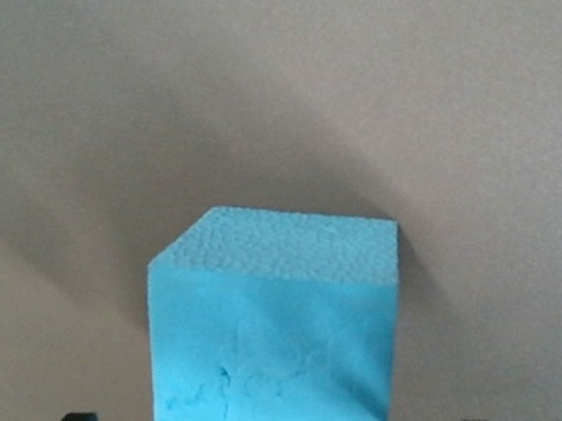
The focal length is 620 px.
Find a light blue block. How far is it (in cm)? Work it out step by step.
Position in the image: (273, 306)
Opposite edges: (152, 347), (391, 366)
Size in pixels = √((391 − 152)² + (366 − 347)²) = 240 px
True size ≈ 5.7 cm
Depth = focal length × true size / size in pixels = 620 × 5.7 / 240 = 14.7 cm
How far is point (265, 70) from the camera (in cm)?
18.5
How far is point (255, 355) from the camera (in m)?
0.14
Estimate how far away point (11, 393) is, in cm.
22.8
